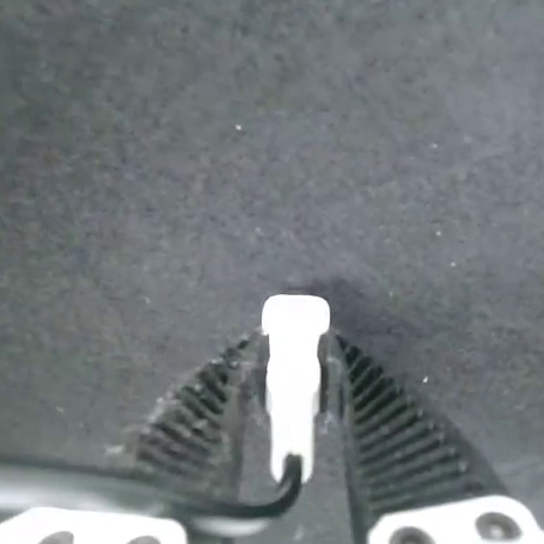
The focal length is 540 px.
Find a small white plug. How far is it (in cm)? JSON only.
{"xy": [295, 396], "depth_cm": 12.0}
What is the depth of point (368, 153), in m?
0.105
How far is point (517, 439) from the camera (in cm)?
13.9
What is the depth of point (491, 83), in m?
0.097
